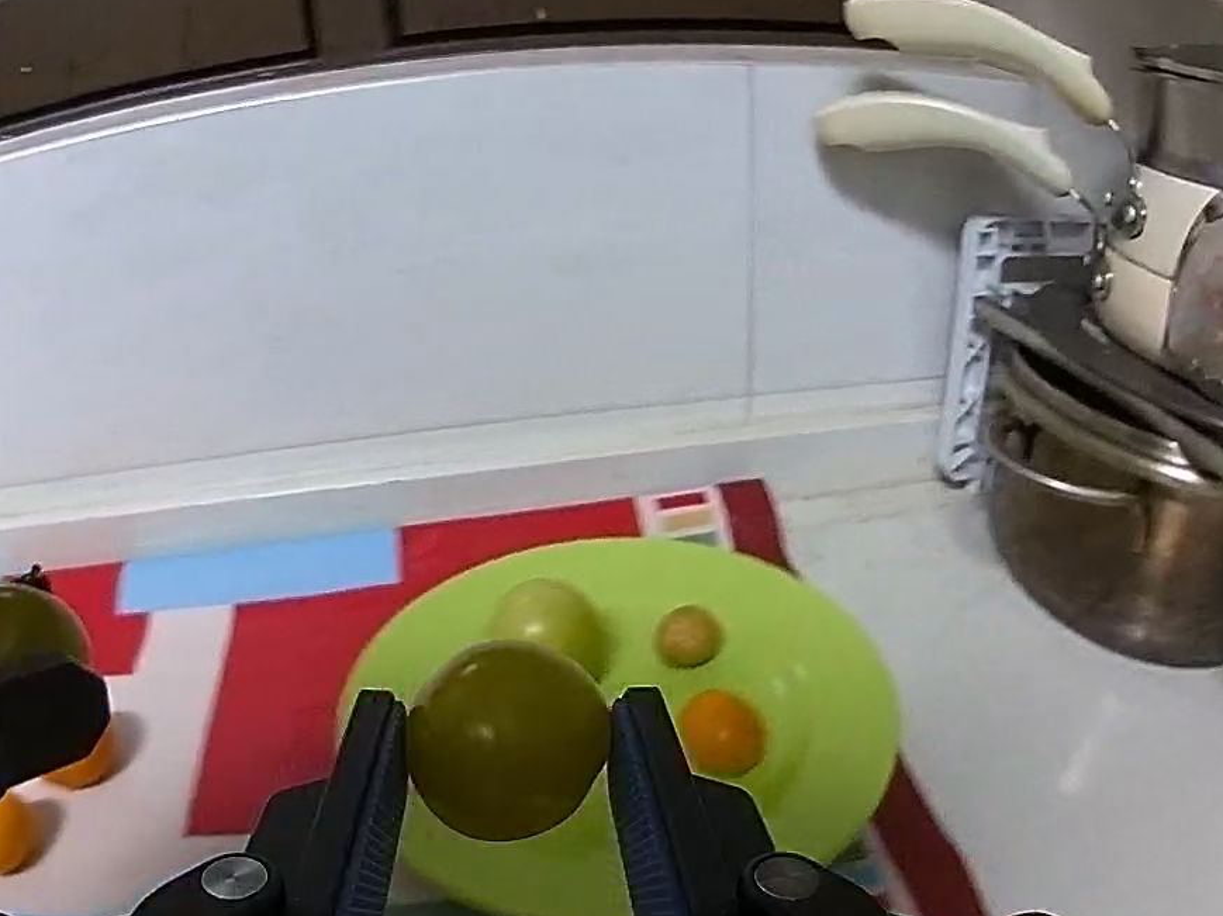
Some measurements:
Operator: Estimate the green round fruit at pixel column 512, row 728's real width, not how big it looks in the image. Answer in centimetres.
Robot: 2.6 centimetres
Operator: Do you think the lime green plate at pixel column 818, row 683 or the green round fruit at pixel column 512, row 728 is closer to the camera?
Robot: the green round fruit
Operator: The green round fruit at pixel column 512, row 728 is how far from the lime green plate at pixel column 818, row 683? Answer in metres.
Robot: 0.262 metres
